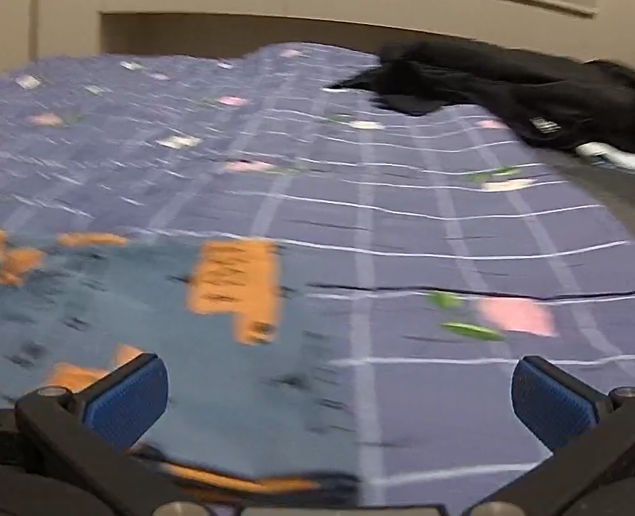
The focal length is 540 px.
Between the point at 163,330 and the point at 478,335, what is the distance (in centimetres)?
15.4

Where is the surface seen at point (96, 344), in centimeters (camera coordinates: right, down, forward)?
(-9.4, 3.8, 21.5)

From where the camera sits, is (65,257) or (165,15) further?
(165,15)

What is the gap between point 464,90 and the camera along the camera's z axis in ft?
2.891

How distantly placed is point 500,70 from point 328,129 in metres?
0.508

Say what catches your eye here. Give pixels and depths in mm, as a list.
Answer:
- bed [406,314]: 280 mm
- purple checked flowered cover [478,220]: 418 mm

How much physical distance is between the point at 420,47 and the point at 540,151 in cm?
37.2

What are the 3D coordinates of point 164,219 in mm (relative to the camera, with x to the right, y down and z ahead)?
(-105, -26, 359)

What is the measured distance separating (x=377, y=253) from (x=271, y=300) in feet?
0.365

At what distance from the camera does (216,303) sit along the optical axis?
0.254 meters

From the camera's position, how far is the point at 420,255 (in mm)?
351

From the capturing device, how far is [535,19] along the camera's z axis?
173.4 centimetres

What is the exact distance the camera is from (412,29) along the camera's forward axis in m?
1.769

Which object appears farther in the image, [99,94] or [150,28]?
[150,28]

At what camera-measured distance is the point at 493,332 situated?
0.269 m

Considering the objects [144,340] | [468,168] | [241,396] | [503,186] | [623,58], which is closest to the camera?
[241,396]

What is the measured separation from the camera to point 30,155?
0.513m

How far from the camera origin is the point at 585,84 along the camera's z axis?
88.0 cm
